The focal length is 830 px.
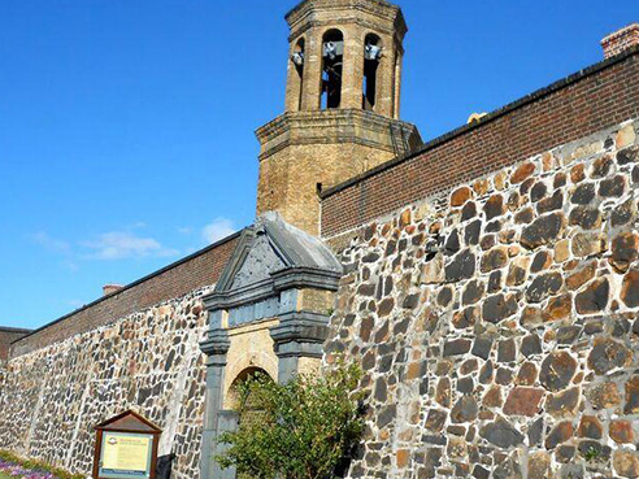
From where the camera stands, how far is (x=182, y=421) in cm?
1728

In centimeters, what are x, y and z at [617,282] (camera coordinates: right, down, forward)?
(307, 44, 847)

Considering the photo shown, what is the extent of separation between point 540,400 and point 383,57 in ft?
31.6

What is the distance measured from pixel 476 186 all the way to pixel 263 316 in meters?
4.95

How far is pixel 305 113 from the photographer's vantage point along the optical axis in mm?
16100

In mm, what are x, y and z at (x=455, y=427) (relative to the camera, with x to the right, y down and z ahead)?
(1667, 2312, 10097)

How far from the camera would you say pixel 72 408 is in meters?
24.4

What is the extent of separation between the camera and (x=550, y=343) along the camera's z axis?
9.08 m

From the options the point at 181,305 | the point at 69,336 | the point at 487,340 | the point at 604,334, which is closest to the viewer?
the point at 604,334

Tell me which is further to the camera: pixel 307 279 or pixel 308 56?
pixel 308 56

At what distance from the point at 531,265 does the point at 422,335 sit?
2.06 meters

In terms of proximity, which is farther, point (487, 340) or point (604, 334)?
point (487, 340)

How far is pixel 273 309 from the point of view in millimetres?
13995

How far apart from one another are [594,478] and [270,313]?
7.02 meters

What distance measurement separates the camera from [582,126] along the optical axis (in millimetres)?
9561

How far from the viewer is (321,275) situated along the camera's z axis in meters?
13.3

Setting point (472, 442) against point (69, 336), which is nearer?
point (472, 442)

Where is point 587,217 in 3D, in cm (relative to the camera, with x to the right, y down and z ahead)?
(295, -24, 908)

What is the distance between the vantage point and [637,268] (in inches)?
326

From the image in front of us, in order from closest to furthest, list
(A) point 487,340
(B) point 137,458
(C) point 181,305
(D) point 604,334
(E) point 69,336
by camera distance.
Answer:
(D) point 604,334 < (A) point 487,340 < (B) point 137,458 < (C) point 181,305 < (E) point 69,336

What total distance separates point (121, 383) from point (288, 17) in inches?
400

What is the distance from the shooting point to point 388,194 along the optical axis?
12829 millimetres

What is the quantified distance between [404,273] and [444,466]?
2962mm
